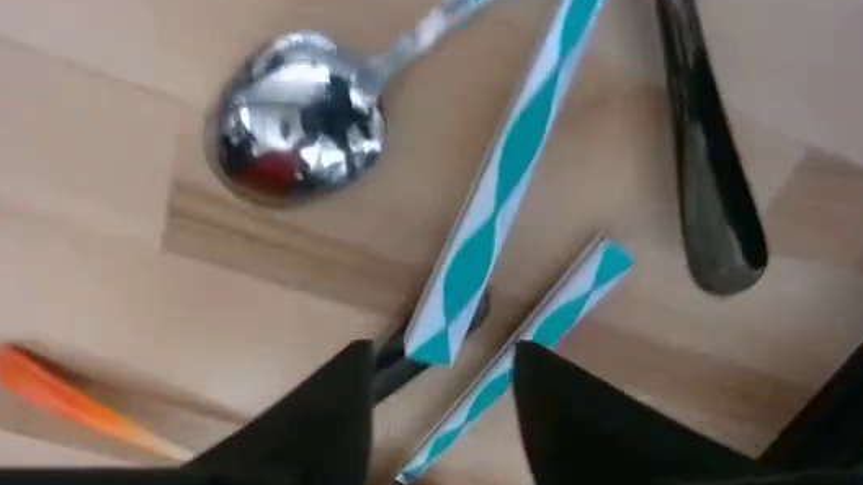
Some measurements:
Operator: Suppose someone mistakenly exchanged the positions of the light-blue handle at column 442, row 319 and the orange handle at column 26, row 378. Would the orange handle at column 26, row 378 end up on the left or right of the light-blue handle at column 442, row 319 from this camera's view?
[A] left
[B] right
Robot: B
Operator: Of the two upright gridlines in a rule-of-thirds overlay, which one, left or right, is more distant from the orange handle at column 26, row 378?
[A] right
[B] left
Robot: A
